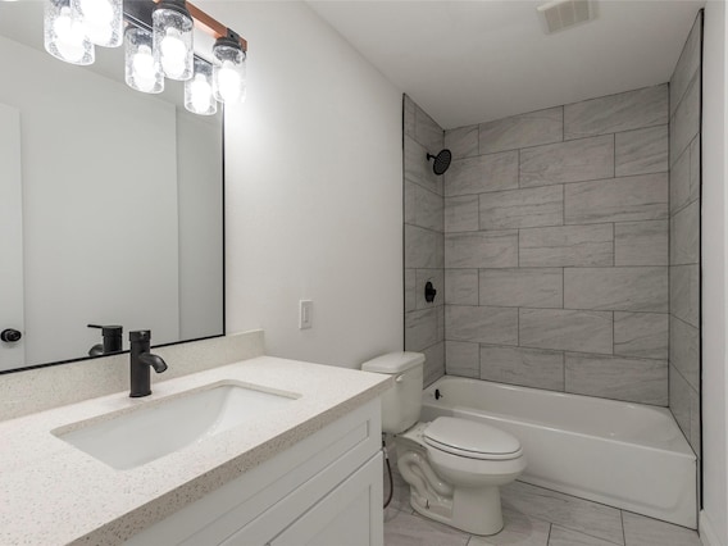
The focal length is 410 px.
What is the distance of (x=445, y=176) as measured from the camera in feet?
10.8

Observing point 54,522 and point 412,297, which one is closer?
point 54,522

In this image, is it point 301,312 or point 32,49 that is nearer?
point 32,49

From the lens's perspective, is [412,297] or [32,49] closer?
[32,49]

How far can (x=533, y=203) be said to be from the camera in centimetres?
295

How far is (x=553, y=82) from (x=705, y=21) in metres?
0.80

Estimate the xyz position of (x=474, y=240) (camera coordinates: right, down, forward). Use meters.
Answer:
(0.85, -0.25, 3.17)

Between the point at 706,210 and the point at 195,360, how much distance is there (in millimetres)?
2165

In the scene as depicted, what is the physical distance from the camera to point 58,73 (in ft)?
3.41

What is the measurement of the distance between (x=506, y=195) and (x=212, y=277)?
234 centimetres

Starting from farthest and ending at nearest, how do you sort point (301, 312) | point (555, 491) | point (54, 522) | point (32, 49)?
point (555, 491), point (301, 312), point (32, 49), point (54, 522)

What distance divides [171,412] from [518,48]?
2.32 meters

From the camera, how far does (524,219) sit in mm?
2986

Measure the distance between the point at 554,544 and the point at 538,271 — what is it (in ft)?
5.55

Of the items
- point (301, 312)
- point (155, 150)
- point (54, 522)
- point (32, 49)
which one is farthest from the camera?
point (301, 312)

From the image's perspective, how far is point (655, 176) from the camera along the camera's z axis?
8.48 feet

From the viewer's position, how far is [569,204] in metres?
2.83

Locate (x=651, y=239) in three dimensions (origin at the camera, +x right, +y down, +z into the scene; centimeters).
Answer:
(180, -21, 260)

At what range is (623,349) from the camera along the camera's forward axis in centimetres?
267

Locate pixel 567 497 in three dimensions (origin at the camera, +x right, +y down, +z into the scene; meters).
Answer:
(1.08, 1.19, 2.19)

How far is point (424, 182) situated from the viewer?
296 centimetres

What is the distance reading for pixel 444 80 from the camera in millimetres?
2508

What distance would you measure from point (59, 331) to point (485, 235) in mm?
2731
